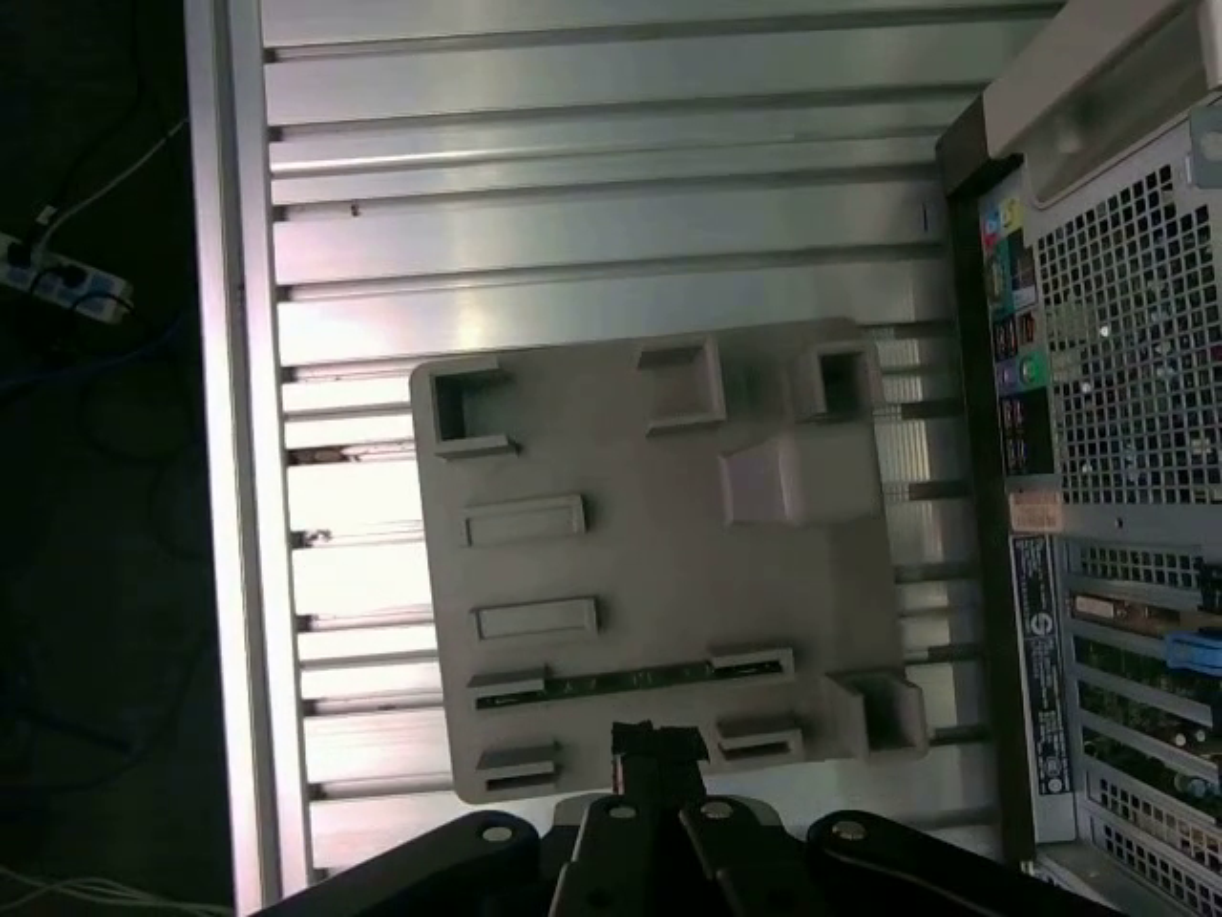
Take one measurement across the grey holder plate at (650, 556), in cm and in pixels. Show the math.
Real size ≈ 21.6 cm
Edge pixels: (431, 584), (886, 530)
Size in pixels = sqrt((886 - 431)^2 + (584 - 530)^2) = 458 px
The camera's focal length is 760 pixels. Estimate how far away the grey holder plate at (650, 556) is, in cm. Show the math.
Depth = focal length * real size / size in pixels = 760 * 21.6 / 458 = 35.8 cm
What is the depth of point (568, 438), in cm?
35.7
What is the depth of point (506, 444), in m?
0.320
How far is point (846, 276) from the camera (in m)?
0.370
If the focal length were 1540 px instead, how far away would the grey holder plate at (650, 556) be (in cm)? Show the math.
Depth = focal length * real size / size in pixels = 1540 * 21.6 / 458 = 72.6 cm
